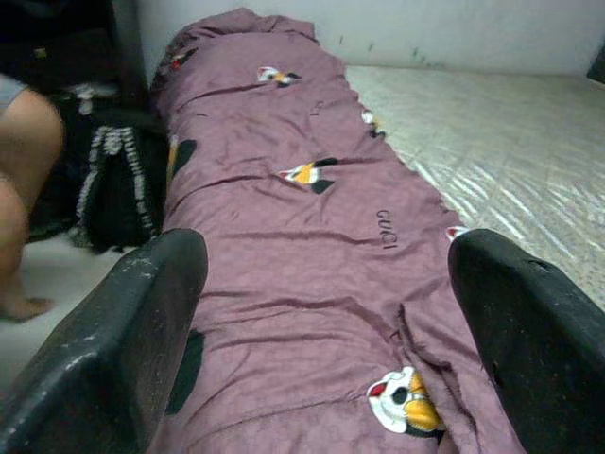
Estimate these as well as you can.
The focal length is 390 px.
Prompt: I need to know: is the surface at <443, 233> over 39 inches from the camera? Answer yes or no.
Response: No

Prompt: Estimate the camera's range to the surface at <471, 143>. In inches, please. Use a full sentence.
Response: The distance from the camera to the surface at <471, 143> is 40 inches.

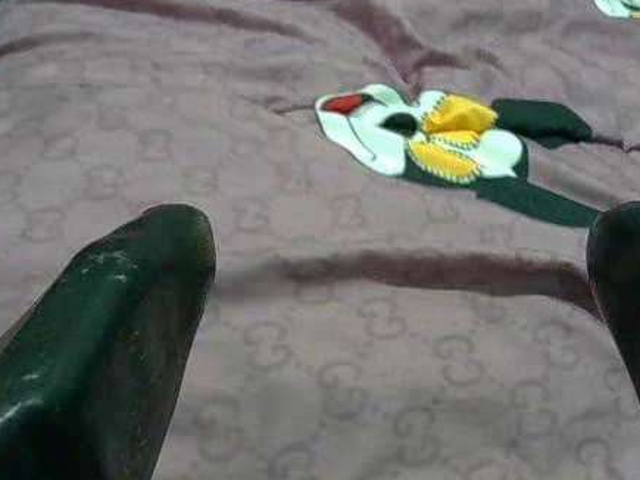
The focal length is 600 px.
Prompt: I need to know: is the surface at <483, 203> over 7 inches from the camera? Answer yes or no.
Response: Yes

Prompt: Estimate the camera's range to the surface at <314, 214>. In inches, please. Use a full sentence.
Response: The distance from the camera to the surface at <314, 214> is 8 inches.

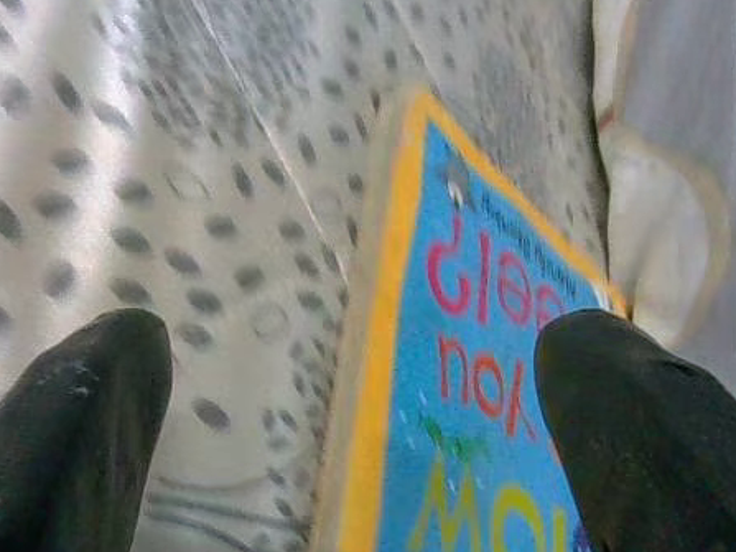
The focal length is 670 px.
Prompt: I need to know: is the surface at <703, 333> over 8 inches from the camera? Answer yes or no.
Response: Yes

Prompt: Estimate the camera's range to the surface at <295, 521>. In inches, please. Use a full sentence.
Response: The distance from the camera to the surface at <295, 521> is 6 inches.

